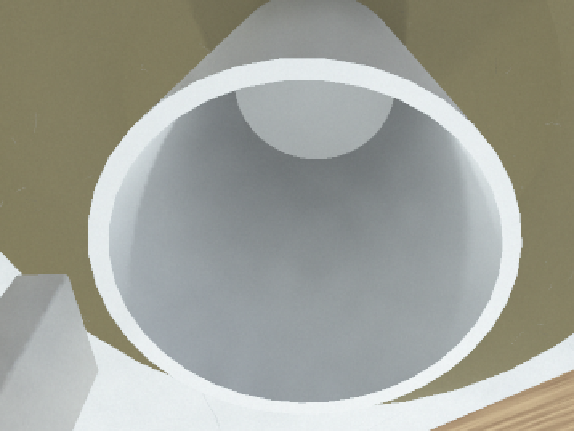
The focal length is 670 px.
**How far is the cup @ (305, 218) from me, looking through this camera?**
16.2 centimeters.

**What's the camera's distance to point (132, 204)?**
11.2 centimeters.

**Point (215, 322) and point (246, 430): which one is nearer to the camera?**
Point (215, 322).

